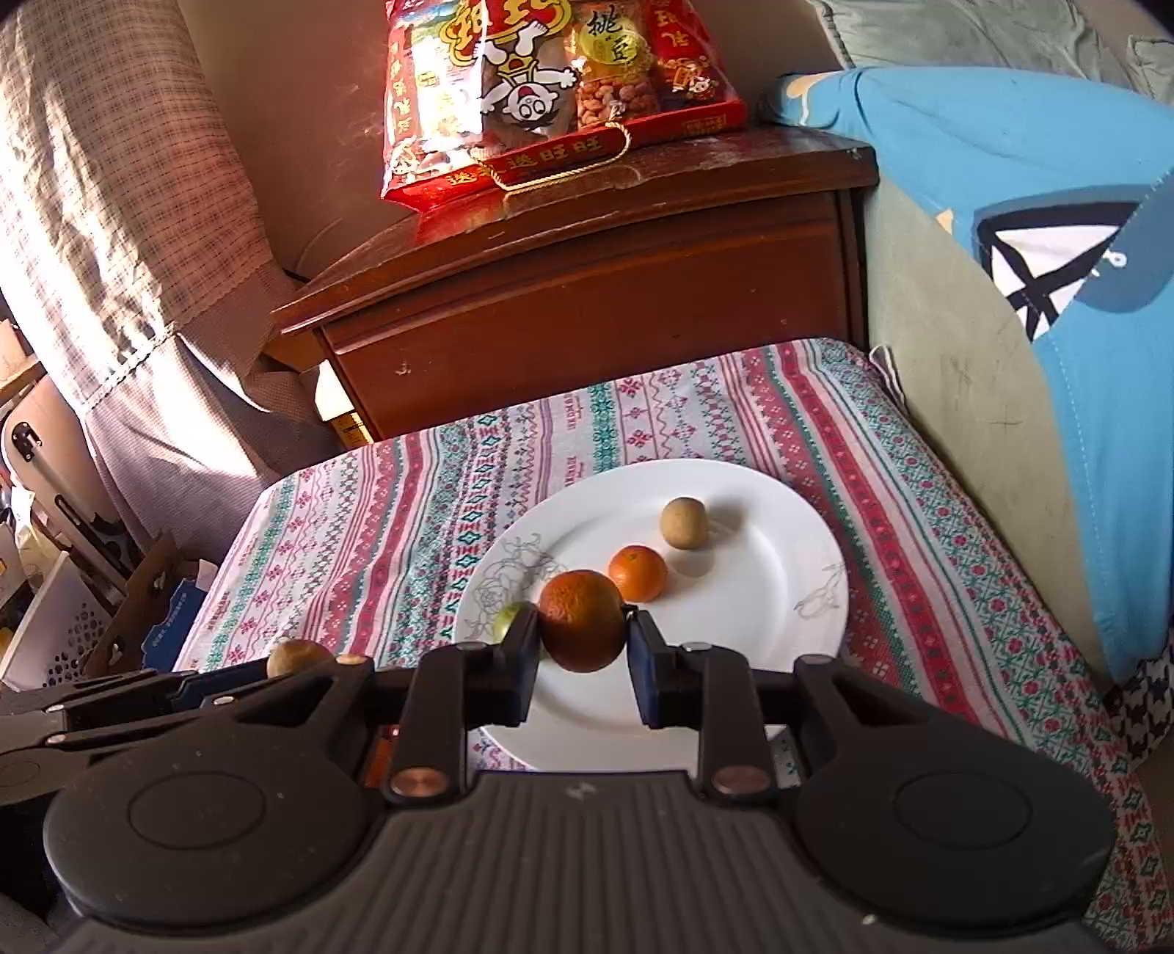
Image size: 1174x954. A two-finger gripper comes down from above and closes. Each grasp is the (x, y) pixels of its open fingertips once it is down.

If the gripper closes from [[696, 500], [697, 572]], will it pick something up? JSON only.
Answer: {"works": true}

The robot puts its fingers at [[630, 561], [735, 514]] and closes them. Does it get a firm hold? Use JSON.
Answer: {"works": false, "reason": "blocked"}

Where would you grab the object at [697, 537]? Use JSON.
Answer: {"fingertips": [[643, 515], [729, 563]]}

